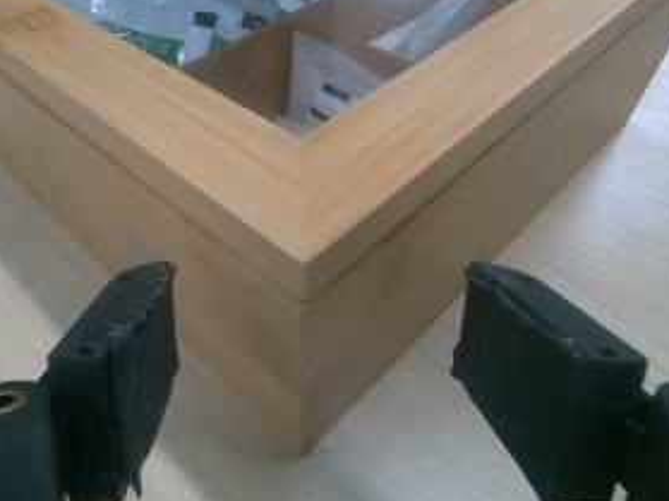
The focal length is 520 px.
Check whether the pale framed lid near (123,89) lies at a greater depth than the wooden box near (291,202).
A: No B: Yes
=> B: Yes
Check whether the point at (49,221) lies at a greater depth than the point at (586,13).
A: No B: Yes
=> B: Yes
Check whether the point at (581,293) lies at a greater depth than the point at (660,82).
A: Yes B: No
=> B: No
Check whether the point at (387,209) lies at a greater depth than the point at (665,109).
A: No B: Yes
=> A: No
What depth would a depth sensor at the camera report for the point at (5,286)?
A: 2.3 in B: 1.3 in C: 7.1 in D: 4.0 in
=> C: 7.1 in
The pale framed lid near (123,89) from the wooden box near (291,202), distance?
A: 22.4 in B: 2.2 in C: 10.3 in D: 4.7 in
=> B: 2.2 in
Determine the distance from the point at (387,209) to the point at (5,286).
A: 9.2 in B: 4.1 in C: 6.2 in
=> C: 6.2 in
